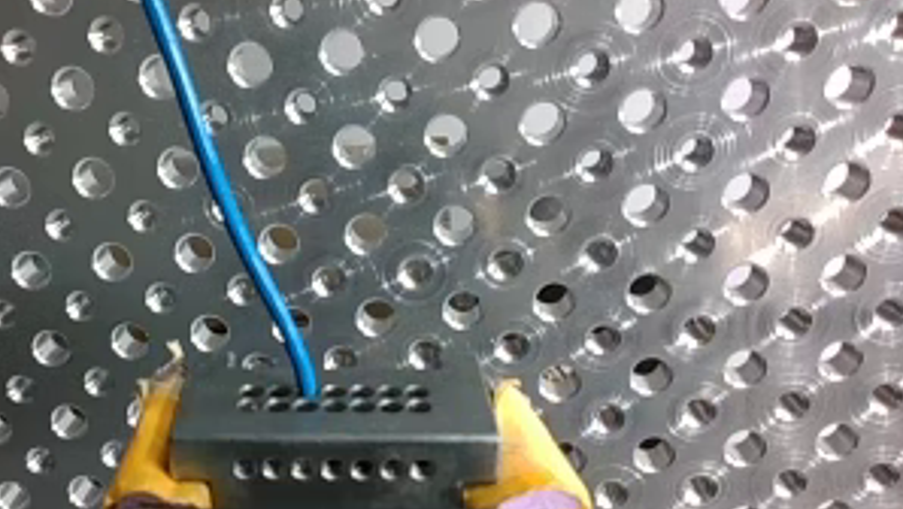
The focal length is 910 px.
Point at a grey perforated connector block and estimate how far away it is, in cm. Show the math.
Position in the image: (374, 446)
Edge pixels: (173, 443), (494, 435)
Size in the image = √((494 − 173)² + (443 − 435)²) = 321 px
Actual size ≈ 4.0 cm
Depth = focal length × actual size / size in the image = 910 × 4.0 / 321 = 11.3 cm
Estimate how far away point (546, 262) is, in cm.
20.2
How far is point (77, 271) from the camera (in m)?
0.21
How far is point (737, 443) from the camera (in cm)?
21.3
